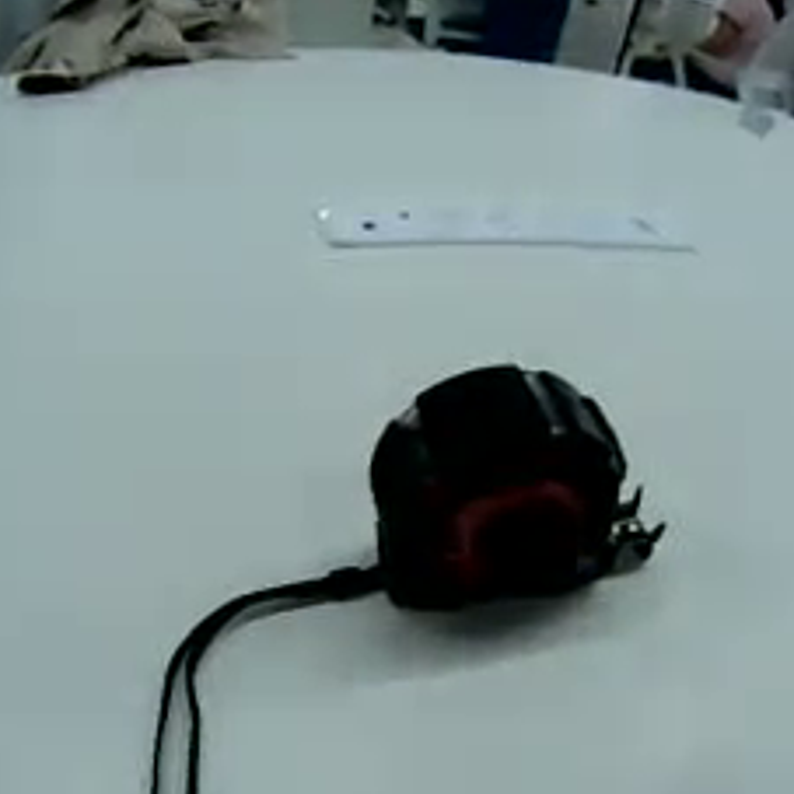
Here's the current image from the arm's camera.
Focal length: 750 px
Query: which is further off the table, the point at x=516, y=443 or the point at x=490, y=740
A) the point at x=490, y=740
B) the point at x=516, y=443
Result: B
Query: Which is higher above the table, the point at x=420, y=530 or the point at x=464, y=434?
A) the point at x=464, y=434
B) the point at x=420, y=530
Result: A
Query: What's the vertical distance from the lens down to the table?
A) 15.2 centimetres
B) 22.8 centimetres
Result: B
